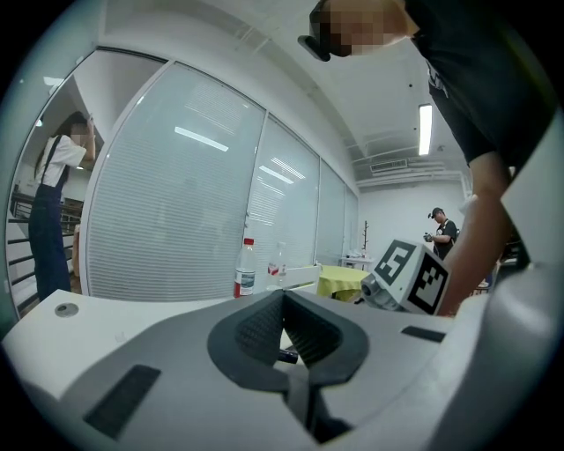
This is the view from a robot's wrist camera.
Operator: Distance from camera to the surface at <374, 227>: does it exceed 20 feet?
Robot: nope
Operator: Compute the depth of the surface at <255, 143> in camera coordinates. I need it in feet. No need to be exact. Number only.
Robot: 4
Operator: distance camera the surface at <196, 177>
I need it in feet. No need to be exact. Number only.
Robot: 3
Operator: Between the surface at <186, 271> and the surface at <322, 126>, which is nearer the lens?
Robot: surface at <186, 271>
